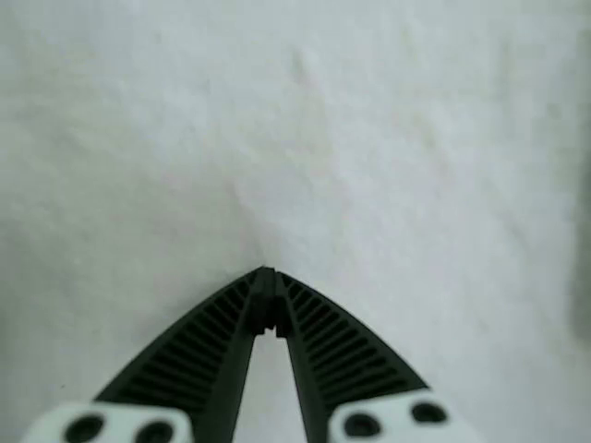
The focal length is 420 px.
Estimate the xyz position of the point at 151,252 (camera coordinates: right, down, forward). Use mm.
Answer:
(-44, 10, 127)

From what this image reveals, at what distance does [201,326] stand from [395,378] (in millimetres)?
47

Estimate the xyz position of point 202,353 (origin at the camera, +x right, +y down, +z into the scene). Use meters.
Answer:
(-0.021, 0.030, 0.096)

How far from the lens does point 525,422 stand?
5.44 inches

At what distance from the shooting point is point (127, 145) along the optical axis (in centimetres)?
12.2

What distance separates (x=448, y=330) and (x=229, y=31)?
11.2cm

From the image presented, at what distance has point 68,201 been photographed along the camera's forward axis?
0.124 m

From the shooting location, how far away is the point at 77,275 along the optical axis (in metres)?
0.128

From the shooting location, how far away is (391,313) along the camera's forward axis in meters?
0.134

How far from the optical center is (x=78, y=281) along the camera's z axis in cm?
12.9

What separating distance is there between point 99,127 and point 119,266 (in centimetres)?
4.1

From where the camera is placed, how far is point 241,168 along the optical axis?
124 millimetres

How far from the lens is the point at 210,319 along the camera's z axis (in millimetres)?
104

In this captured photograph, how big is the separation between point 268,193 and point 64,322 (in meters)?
0.076

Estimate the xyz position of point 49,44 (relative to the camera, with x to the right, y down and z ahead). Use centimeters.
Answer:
(-6.8, -4.9, 11.6)

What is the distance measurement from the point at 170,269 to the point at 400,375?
0.242 feet

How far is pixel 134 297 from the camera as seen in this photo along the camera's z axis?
129mm

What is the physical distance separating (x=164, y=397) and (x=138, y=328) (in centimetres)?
5.3

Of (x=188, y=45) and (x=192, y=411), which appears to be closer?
(x=192, y=411)

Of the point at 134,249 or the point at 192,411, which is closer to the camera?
the point at 192,411
